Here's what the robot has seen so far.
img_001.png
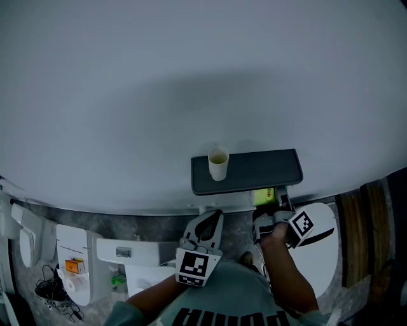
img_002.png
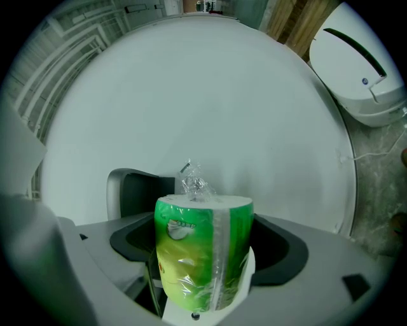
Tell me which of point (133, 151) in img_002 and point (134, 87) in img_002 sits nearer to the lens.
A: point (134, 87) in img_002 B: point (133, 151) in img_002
B: point (133, 151) in img_002

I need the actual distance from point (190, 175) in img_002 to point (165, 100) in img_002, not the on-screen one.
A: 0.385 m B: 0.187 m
B: 0.187 m

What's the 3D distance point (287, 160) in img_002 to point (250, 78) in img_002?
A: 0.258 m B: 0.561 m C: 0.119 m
A: 0.258 m

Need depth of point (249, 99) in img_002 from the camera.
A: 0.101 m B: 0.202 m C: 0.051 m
B: 0.202 m

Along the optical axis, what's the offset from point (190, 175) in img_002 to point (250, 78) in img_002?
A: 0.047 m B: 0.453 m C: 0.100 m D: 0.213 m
A: 0.047 m

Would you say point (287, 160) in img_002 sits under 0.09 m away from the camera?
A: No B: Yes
A: No

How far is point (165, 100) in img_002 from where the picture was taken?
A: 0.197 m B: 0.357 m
A: 0.197 m

